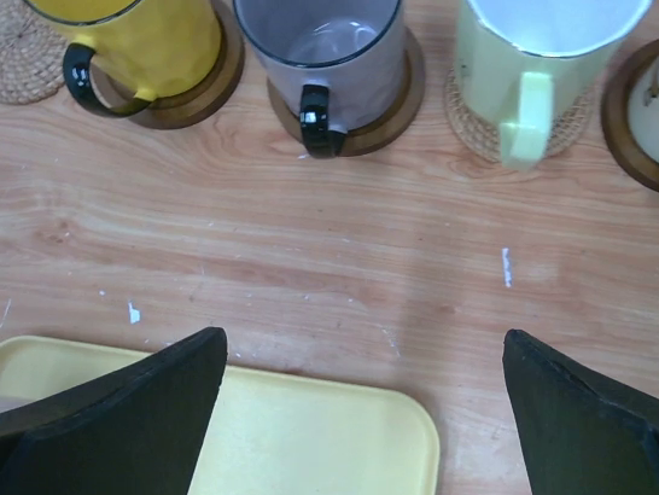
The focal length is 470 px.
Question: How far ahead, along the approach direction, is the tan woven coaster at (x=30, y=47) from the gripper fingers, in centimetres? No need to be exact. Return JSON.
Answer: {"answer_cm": 27}

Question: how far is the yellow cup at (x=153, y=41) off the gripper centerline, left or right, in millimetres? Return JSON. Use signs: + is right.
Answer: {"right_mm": -127}

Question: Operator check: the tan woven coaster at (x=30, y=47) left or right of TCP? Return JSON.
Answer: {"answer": "left"}

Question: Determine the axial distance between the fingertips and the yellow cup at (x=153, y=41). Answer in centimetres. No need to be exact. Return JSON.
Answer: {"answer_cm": 20}

